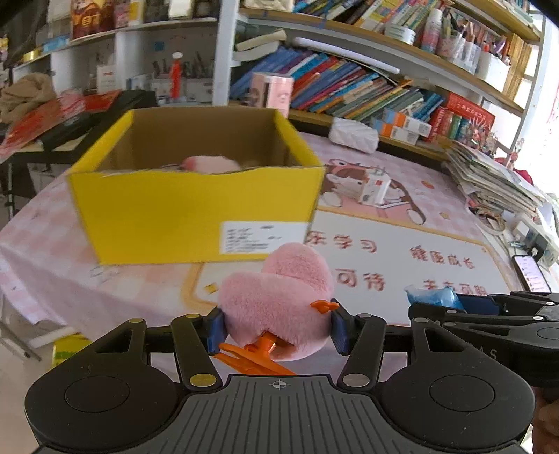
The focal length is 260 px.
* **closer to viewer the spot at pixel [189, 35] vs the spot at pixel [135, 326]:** The spot at pixel [135, 326].
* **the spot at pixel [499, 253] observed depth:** 0.391 m.
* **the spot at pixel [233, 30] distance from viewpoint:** 0.491 m.
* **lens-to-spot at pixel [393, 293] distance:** 0.281 m.
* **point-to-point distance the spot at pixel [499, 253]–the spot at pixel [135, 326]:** 0.587 m.
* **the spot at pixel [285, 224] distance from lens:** 0.260 m.
